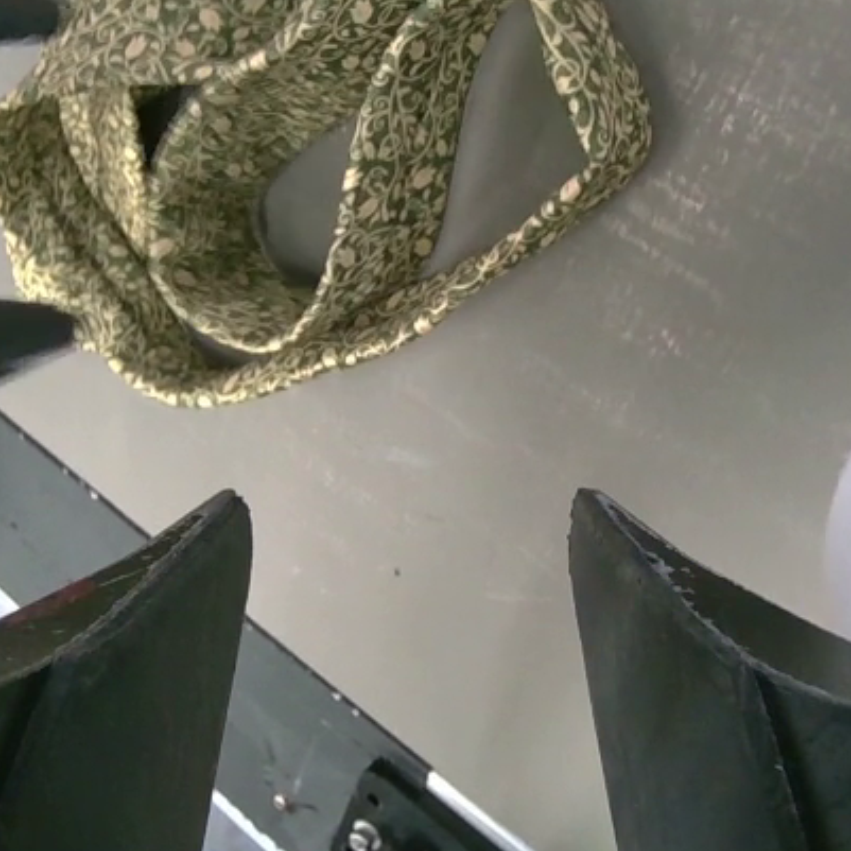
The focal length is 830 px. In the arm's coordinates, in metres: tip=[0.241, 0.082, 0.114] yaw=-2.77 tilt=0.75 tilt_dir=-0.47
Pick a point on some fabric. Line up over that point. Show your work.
Fabric: pixel (300, 73)
Spot straight below the gripper: (613, 365)
Gap right in the picture ≈ -0.078 m
Gap up in the picture ≈ 0.078 m
Picture right, in the arm's axes = (cos(yaw), sin(yaw)) = (cos(-2.77), sin(-2.77)) = (-0.932, -0.363)
Picture up, in the arm's axes = (-sin(yaw), cos(yaw)) = (0.363, -0.932)
Move = gap right * picture right + gap up * picture up = -0.078 * (-0.932, -0.363) + 0.078 * (0.363, -0.932) = (0.101, -0.044) m
Goal = tip + move = (0.241, 0.082) + (0.101, -0.044) = (0.342, 0.038) m
Length of the move = sqrt(0.101^2 + (-0.044)^2) = 0.110 m
Lined up before the move (within 0.02 m)? 0.110 >= 0.02, so no
